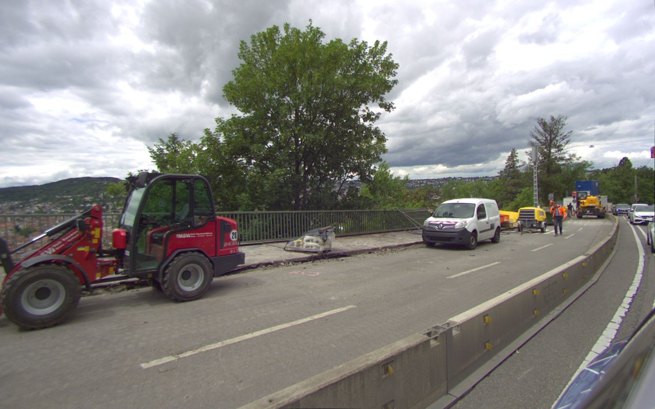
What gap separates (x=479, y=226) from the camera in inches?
471

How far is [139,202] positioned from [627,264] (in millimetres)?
10945

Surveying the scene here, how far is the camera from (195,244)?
5.67m

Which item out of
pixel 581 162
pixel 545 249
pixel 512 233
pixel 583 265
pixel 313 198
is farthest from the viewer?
pixel 581 162

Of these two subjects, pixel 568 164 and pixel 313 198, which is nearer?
pixel 313 198

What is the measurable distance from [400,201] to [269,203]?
22100 mm

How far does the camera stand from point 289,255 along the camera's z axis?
9254 mm

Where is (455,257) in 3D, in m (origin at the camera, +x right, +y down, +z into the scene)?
(3.85, 1.58, 9.82)

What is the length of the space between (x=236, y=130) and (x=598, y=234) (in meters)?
17.6

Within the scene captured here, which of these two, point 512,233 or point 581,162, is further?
point 581,162

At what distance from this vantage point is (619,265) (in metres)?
8.16

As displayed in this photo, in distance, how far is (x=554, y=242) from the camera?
1301cm

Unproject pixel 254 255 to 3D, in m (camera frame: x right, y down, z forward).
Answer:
(-1.84, 1.42, 9.08)

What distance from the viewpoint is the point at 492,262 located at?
28.7ft

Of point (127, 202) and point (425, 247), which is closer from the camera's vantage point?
point (127, 202)

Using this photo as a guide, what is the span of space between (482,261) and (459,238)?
8.57 ft

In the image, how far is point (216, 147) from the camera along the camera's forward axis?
1335 centimetres

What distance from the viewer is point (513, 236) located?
1582cm

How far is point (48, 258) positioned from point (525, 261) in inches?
393

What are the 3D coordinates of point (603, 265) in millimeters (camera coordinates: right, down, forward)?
(6620, 1472, 7989)

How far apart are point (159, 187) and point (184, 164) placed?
10.7m

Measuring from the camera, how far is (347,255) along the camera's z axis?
10159mm

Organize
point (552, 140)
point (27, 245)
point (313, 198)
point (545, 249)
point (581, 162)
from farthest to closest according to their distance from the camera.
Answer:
1. point (581, 162)
2. point (552, 140)
3. point (313, 198)
4. point (545, 249)
5. point (27, 245)
